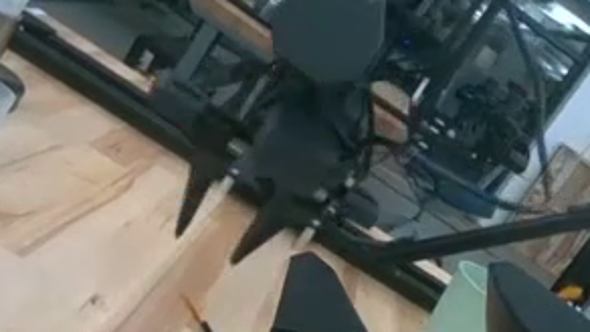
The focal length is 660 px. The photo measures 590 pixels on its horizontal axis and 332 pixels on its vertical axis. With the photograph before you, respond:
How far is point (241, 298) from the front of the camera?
0.577 metres

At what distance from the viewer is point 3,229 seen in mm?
493

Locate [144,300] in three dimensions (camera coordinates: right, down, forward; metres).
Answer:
(-0.105, 0.097, 0.505)

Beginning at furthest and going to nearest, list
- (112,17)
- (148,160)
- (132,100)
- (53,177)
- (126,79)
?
(112,17)
(126,79)
(132,100)
(148,160)
(53,177)

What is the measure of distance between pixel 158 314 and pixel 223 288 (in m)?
0.085

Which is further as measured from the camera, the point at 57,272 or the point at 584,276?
the point at 584,276

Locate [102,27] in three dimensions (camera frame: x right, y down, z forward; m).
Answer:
(-0.960, -0.712, 3.670)

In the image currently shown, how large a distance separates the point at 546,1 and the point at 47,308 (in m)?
4.074

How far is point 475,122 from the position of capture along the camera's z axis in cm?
227.4

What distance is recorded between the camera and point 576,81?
3908 mm

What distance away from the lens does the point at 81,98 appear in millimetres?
771

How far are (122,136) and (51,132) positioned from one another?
9.5 centimetres

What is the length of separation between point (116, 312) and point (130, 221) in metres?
0.129

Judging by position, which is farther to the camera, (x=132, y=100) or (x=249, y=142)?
(x=132, y=100)

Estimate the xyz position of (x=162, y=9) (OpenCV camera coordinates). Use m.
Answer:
(-0.724, -0.894, 4.002)

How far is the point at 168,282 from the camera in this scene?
0.542 meters

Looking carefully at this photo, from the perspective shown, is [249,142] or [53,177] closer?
[249,142]

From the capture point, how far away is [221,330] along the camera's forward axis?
1.706 feet

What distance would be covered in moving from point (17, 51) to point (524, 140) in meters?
1.472

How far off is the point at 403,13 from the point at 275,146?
4.92 inches

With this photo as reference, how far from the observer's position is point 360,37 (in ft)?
1.250

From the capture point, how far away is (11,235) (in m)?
0.492

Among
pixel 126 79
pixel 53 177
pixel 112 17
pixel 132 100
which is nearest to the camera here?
pixel 53 177
